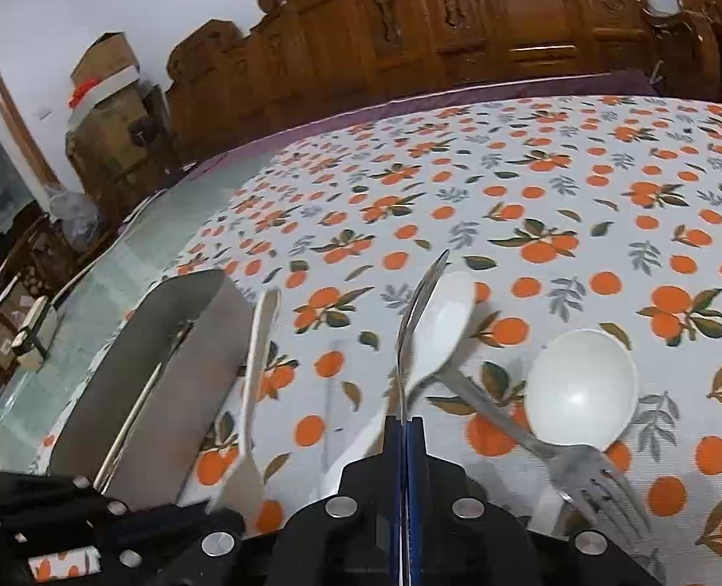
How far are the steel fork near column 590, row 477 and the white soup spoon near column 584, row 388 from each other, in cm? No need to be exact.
4
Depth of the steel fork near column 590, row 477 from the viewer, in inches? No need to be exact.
5
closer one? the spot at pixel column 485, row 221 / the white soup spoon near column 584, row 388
white soup spoon near column 584, row 388
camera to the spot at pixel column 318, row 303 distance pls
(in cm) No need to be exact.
31
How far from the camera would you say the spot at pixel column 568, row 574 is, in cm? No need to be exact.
5
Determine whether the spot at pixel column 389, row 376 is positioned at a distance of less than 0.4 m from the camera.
yes
